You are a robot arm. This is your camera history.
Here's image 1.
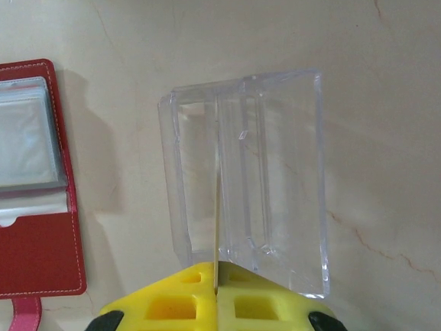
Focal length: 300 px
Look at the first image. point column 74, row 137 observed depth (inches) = 7.7
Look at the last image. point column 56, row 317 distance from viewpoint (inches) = 8.4
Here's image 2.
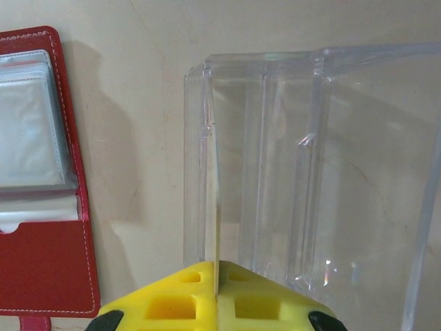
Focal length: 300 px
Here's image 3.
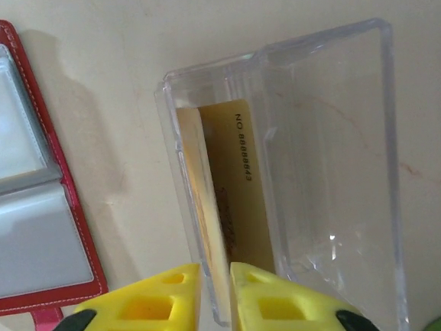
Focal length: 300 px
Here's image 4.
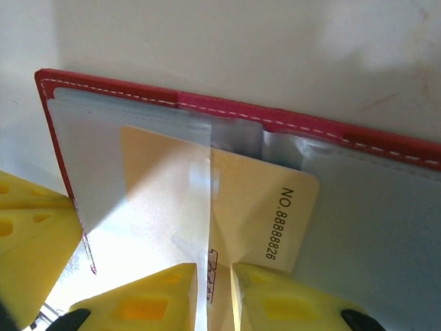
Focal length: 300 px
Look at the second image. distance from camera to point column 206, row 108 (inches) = 5.7
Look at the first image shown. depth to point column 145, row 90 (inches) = 7.5
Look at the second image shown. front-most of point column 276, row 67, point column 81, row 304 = point column 276, row 67
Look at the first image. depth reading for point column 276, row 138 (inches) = 7.5
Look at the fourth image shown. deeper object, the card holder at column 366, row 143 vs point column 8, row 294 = point column 8, row 294
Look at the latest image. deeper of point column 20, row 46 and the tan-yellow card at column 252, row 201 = point column 20, row 46
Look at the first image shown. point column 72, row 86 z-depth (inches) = 7.6
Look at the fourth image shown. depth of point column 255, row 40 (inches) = 2.6
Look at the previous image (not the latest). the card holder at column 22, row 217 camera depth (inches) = 6.5
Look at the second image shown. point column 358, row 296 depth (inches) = 6.0
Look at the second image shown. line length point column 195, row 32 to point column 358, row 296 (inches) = 6.1
